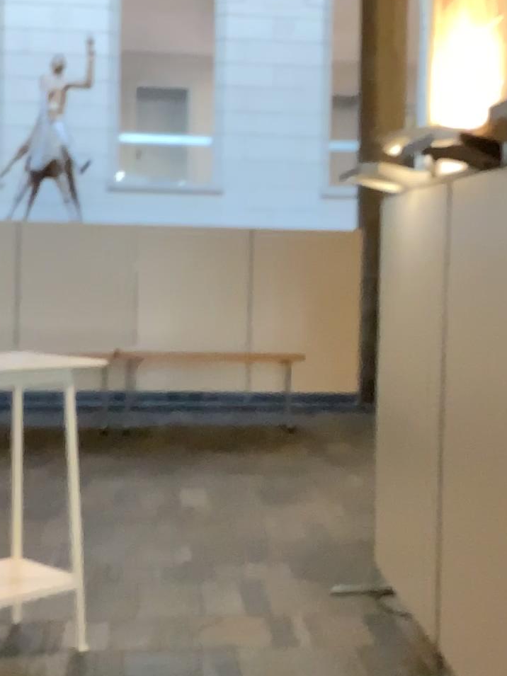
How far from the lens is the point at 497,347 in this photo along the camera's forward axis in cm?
361

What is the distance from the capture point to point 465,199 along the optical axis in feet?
13.1

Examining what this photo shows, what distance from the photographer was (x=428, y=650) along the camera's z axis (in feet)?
15.1

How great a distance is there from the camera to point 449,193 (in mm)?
4240

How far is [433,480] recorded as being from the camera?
14.5 ft
